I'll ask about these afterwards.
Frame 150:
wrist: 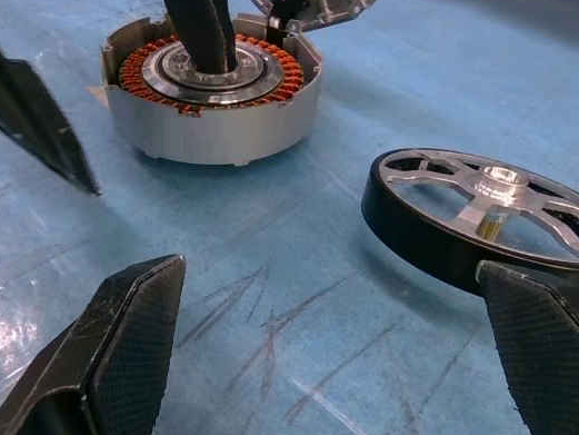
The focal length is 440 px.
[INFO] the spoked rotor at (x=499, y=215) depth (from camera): 138 mm.
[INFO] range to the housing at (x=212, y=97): 172 mm.
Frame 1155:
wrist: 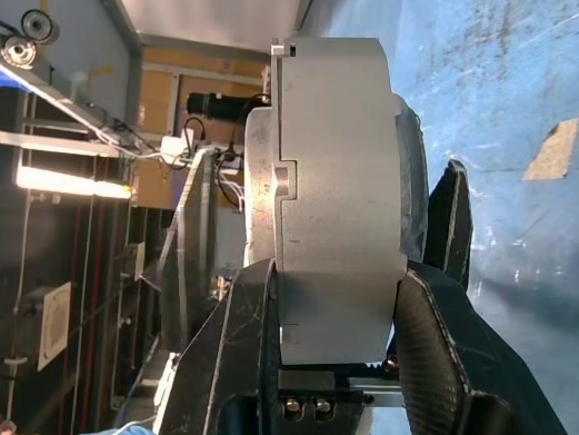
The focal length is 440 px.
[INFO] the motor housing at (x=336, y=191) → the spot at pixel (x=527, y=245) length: 138 mm.
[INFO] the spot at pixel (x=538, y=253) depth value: 183 mm.
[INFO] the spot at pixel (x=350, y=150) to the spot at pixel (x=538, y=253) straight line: 133 mm.
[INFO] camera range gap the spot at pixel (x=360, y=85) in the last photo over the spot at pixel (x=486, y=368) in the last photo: 31 mm.
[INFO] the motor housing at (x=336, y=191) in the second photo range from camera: 89 mm.
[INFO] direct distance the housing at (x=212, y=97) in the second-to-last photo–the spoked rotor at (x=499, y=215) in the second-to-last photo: 111 mm.
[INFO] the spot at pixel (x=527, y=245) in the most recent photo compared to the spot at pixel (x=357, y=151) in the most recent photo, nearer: The spot at pixel (x=357, y=151) in the most recent photo.
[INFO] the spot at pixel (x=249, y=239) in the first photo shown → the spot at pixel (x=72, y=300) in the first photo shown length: 61 mm.
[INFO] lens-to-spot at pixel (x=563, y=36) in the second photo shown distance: 182 mm.
